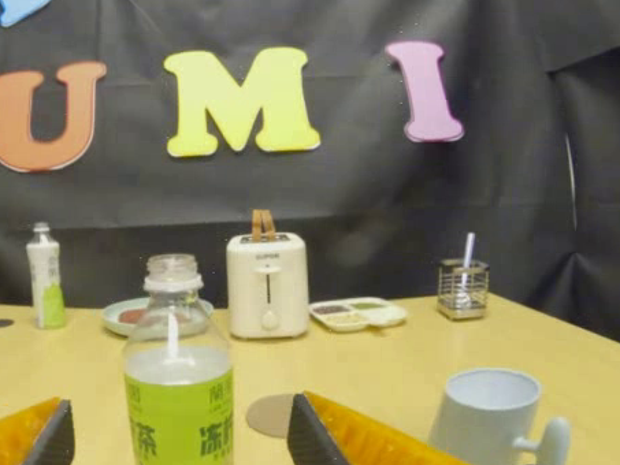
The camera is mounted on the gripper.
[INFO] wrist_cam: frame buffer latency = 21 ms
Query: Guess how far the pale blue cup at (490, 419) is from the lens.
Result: Looks like 24.3 centimetres.
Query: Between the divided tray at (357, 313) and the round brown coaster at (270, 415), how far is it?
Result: I'd say 36.8 centimetres.
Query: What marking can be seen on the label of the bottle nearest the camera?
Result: The label has large white East Asian characters printed on it.
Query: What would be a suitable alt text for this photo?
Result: A robot gripper faces a table with a bottle, a mug, a toaster and dishes in front of a dark backdrop with colourful letters.
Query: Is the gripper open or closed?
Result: It is open.
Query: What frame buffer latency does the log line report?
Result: The log line reports a frame buffer latency of 21 ms.
